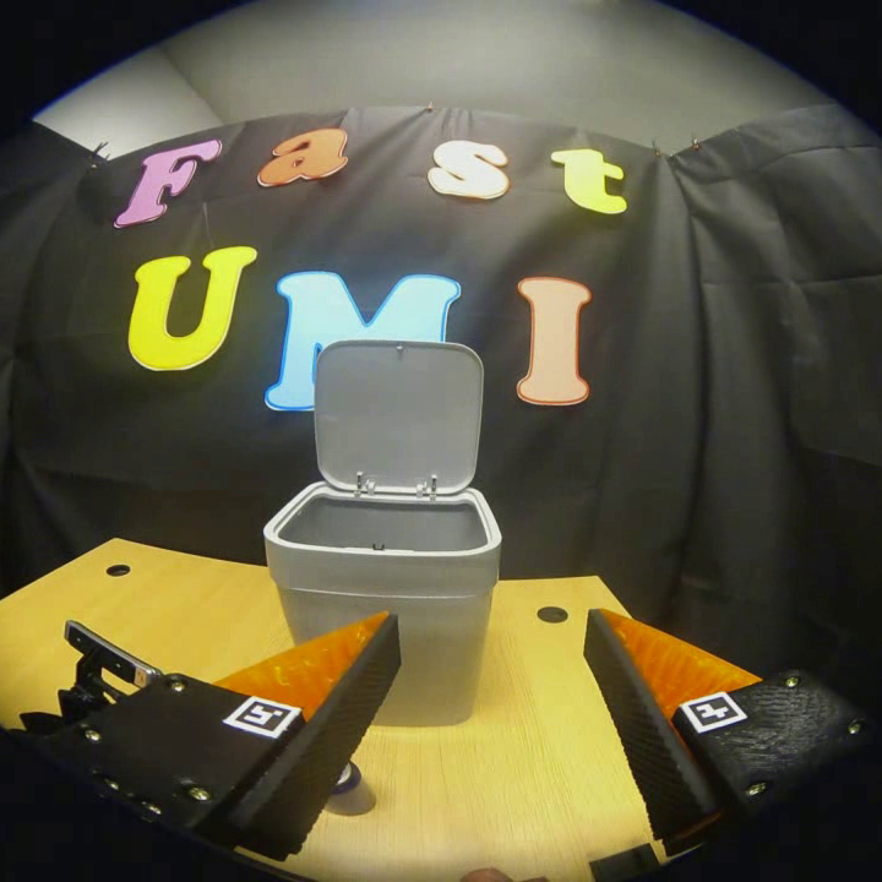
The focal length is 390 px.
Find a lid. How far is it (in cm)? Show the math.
Pixel: (398, 387)
Edge pixels: (315, 413), (479, 421)
Size in the image = sqrt((479 - 315)^2 + (421 - 413)^2) = 164 px
True size: about 20.2 cm
Distance from the camera = focal length * true size / size in the image = 390 * 20.2 / 164 = 48.0 cm
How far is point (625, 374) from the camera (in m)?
0.841
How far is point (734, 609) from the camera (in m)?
0.753
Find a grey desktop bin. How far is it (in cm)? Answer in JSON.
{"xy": [382, 540], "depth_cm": 47.9}
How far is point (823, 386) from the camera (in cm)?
58.5
